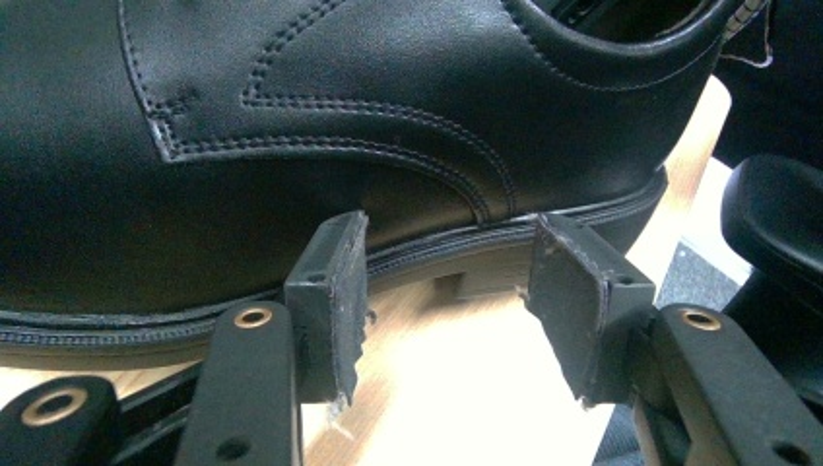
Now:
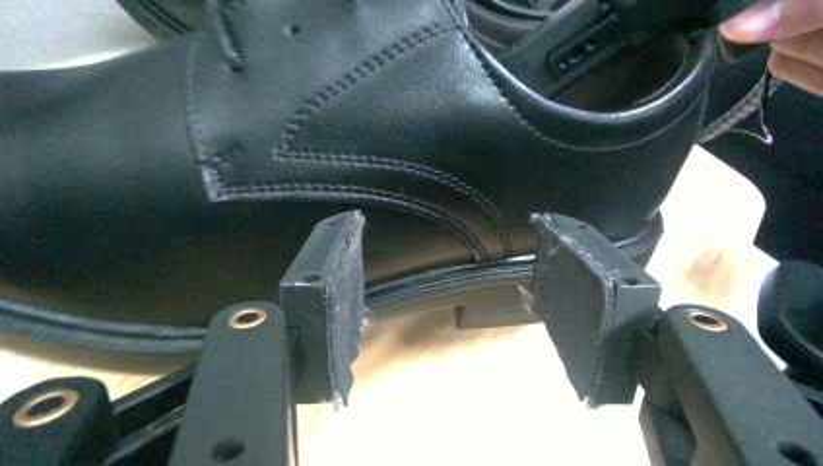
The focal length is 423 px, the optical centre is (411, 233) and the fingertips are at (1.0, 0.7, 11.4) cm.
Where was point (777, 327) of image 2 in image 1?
[740, 224]
